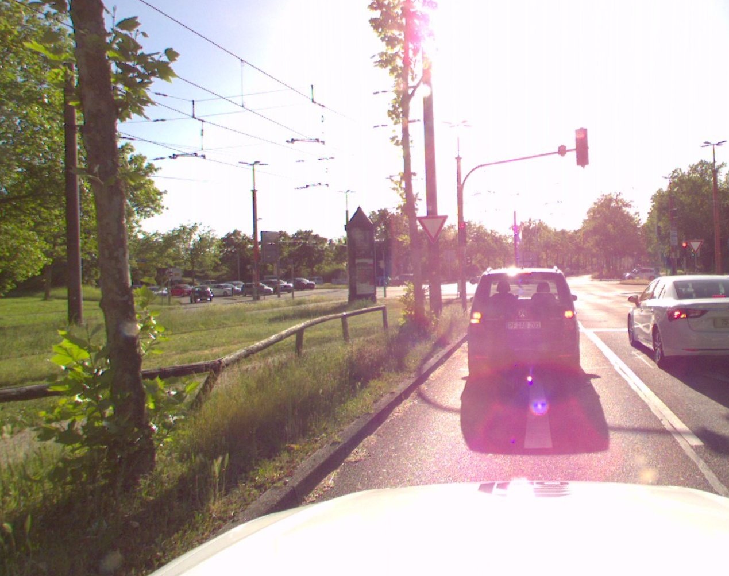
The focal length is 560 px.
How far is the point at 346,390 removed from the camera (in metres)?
6.69

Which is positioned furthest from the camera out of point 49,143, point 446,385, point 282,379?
point 49,143

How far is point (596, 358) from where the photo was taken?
30.0 feet

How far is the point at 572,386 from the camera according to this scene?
711 centimetres

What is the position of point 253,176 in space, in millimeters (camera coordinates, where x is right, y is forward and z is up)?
(-9430, 55848, 10213)

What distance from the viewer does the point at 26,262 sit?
37.3m

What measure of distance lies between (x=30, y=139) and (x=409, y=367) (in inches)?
995

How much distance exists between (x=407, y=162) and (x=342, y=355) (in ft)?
18.3

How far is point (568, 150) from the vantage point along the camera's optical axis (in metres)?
16.2

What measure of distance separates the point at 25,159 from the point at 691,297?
28.5 metres

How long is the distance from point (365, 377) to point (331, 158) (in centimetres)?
1668

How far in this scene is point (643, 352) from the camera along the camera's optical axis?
9.55 m

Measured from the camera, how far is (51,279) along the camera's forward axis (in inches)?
2569

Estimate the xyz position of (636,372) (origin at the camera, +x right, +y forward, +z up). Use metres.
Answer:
(3.99, 7.57, -1.27)

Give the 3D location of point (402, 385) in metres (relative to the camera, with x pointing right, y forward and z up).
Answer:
(0.54, 7.25, -1.22)

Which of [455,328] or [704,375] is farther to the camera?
[455,328]

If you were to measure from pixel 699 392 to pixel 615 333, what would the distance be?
6.36 meters

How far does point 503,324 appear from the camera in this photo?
782 cm

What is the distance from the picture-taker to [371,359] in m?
8.74

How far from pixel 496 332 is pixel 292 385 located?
9.97 feet

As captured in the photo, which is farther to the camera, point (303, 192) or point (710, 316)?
point (303, 192)

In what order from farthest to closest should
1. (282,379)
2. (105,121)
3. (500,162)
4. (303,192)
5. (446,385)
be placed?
(303,192)
(500,162)
(446,385)
(282,379)
(105,121)

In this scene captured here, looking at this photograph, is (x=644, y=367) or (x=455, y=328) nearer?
(x=644, y=367)
